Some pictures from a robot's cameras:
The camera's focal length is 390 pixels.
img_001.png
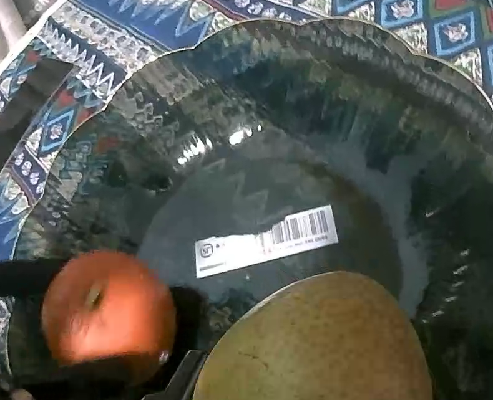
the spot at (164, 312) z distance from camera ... 15.9cm.
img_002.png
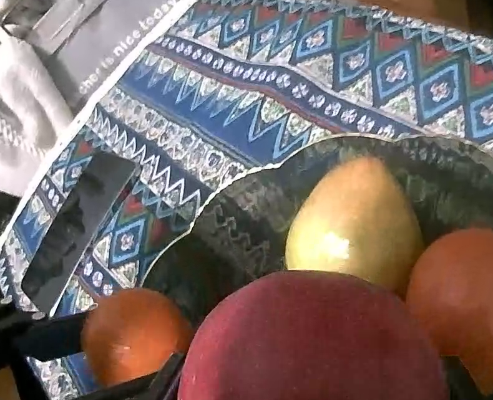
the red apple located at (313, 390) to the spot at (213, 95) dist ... 28.0cm.
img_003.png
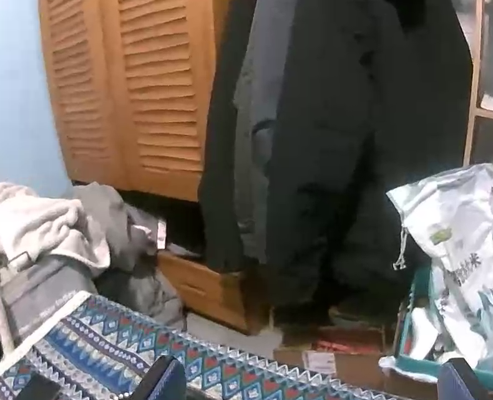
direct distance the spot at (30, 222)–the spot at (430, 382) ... 82.3cm.
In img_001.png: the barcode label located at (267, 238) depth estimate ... 18.6cm.
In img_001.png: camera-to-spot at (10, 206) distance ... 28.1cm.
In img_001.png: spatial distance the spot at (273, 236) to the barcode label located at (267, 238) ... 0.4cm.
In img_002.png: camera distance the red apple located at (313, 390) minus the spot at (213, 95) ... -24.7cm.
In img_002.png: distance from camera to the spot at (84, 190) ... 35.3cm.
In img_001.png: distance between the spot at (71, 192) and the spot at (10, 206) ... 11.0cm.
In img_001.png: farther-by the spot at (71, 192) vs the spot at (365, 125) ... 5.6cm.
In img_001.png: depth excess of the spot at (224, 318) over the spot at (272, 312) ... 8.9cm.
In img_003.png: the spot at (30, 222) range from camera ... 72.2cm.
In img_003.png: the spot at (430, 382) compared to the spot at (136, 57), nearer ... The spot at (430, 382).
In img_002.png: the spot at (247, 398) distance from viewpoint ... 7.1cm.
